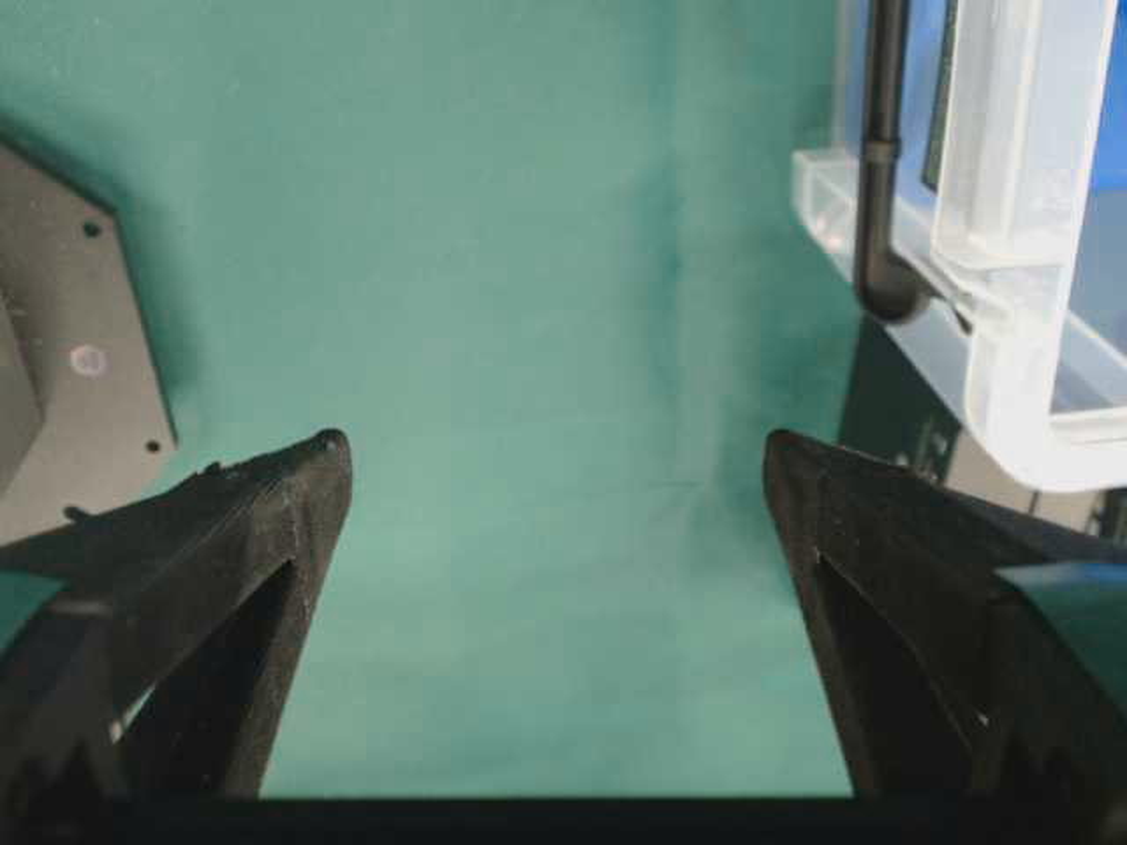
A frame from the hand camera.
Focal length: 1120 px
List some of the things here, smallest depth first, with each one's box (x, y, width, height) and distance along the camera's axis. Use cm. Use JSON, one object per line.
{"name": "clear plastic container", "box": [792, 0, 335, 491], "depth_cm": 22.8}
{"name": "blue plastic object", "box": [843, 0, 104, 202], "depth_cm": 29.1}

